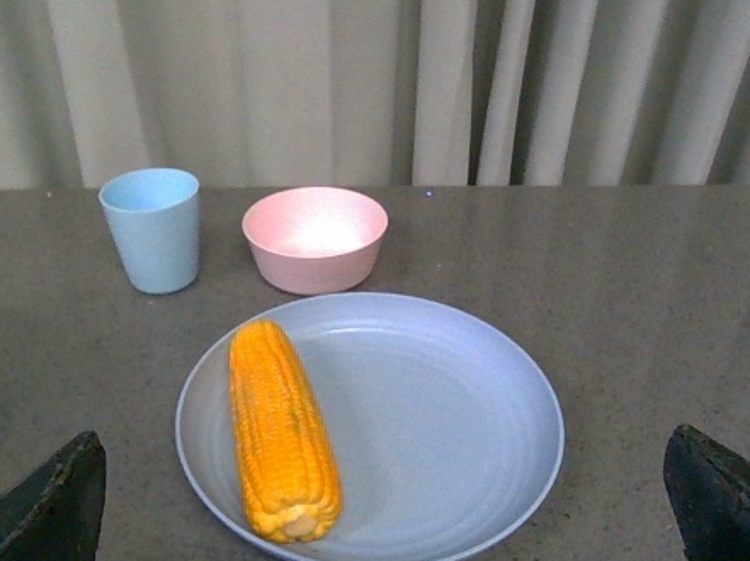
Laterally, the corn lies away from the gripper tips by 2.7 cm to the left.
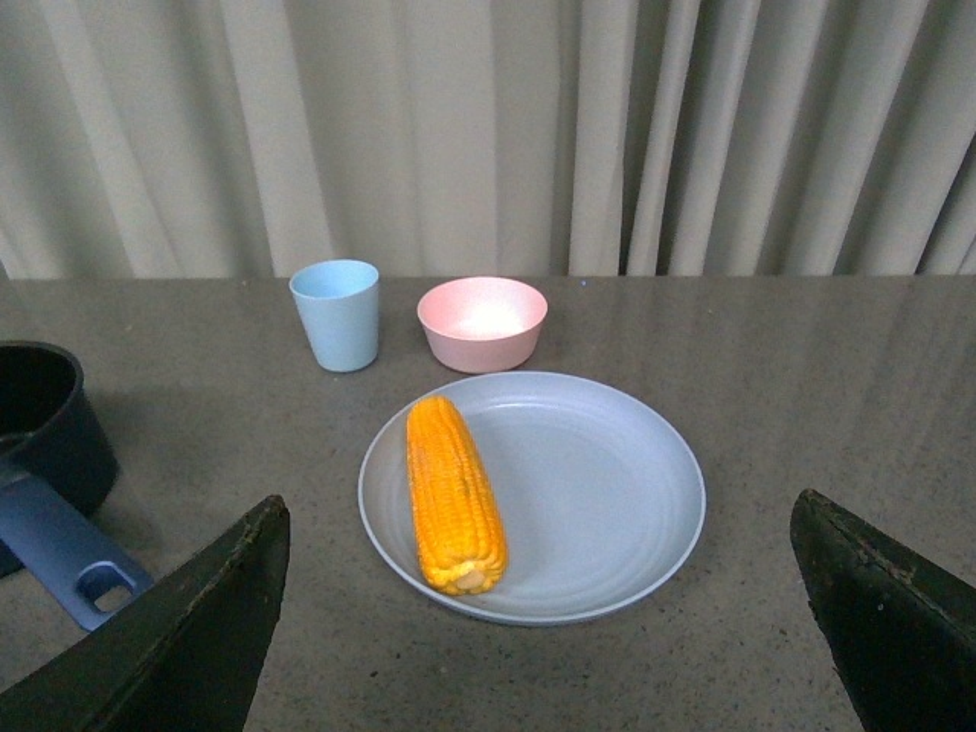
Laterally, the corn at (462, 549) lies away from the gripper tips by 2.2 cm to the left.
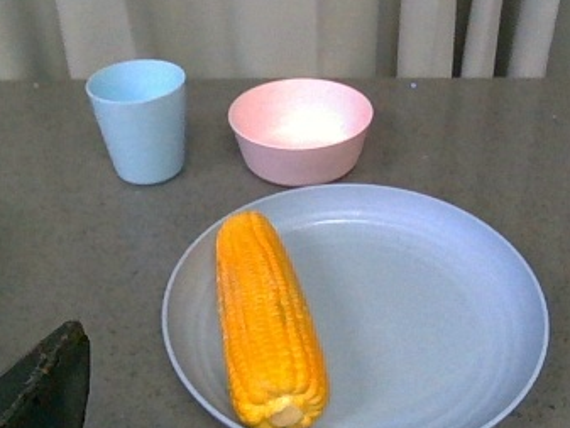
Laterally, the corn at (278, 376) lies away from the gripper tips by 2.4 cm to the left.
